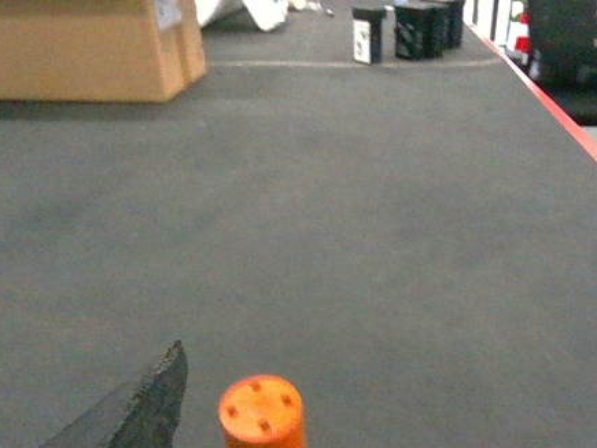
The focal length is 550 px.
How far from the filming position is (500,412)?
1.281 ft

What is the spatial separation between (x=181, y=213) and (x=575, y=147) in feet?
2.06

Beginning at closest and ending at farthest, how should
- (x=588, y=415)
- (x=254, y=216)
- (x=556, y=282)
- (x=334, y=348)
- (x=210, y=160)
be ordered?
(x=588, y=415) < (x=334, y=348) < (x=556, y=282) < (x=254, y=216) < (x=210, y=160)

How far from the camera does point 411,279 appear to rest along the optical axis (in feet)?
1.81

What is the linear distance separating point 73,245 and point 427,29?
1.11 metres

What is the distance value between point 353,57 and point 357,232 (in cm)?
98.5

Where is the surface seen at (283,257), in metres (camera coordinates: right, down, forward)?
(-0.016, 0.037, 0.603)

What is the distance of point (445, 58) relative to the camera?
1.46 metres

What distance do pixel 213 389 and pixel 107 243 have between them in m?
0.28

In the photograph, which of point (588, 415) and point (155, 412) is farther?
point (588, 415)

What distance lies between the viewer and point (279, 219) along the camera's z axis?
68.7cm

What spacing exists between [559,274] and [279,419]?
0.38 metres

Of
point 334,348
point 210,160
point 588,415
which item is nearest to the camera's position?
point 588,415

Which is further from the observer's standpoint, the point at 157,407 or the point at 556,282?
the point at 556,282

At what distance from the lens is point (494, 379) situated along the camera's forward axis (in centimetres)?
42.0

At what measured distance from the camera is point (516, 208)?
2.259 ft

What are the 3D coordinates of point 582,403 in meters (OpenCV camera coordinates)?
(0.213, 0.135, 0.392)

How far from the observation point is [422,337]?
1.545ft

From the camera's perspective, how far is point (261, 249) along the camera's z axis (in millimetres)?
621

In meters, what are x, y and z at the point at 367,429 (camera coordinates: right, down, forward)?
(0.049, 0.147, 0.385)

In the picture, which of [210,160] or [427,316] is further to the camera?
[210,160]

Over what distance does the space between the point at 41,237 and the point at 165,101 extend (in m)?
0.56

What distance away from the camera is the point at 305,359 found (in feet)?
1.49
